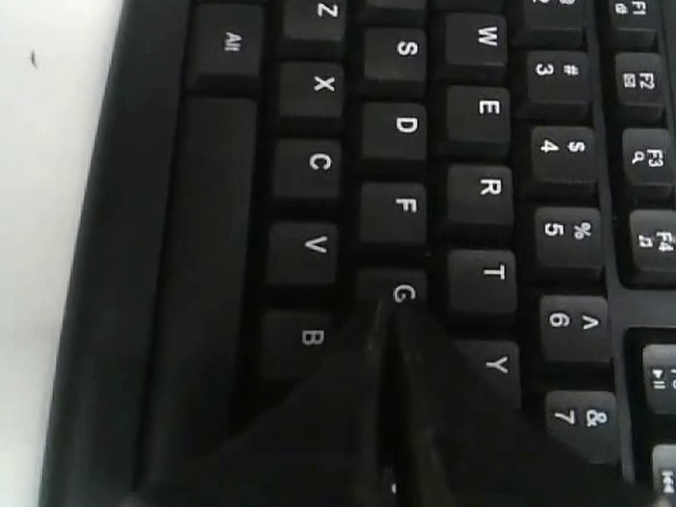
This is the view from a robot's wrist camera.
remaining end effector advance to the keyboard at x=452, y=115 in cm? 4.0 cm
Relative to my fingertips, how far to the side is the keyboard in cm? Right: 1.5 cm
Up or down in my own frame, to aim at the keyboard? Up
